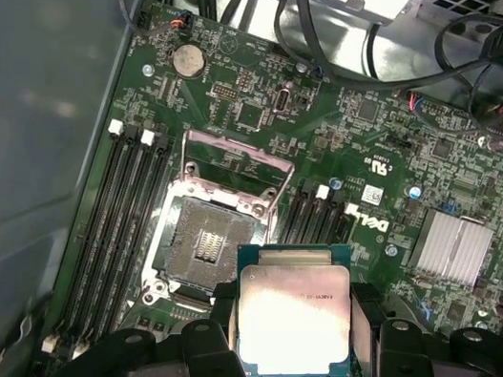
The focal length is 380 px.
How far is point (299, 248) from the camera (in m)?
0.15
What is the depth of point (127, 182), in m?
0.25
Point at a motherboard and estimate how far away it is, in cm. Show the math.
Location: (317, 157)
Opposite edges: (90, 175), (499, 300)
Apparent size = sqrt((499 - 90)^2 + (300 - 175)^2) = 428 px
Real size: about 30.4 cm
Distance = focal length * real size / apparent size = 380 * 30.4 / 428 = 27.0 cm
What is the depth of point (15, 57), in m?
0.15
